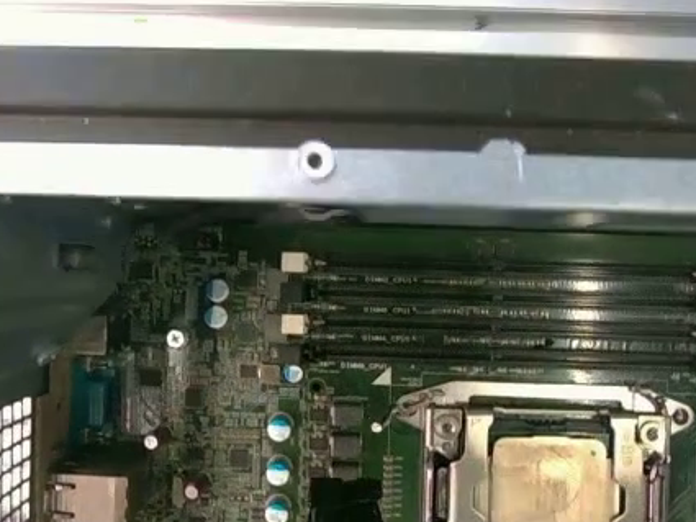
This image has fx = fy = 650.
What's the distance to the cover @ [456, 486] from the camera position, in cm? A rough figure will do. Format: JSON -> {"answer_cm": 22}
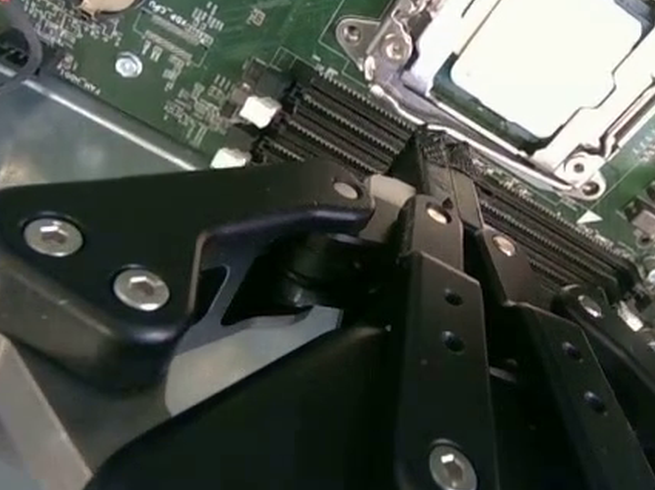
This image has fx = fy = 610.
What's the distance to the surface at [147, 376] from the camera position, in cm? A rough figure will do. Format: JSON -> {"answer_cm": 7}
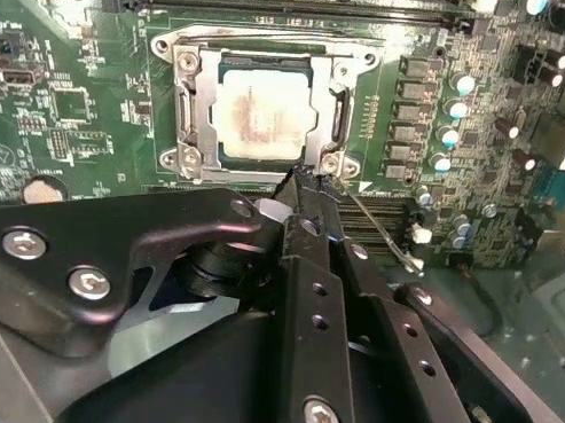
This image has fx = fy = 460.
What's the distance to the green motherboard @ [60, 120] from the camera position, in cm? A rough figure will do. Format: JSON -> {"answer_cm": 22}
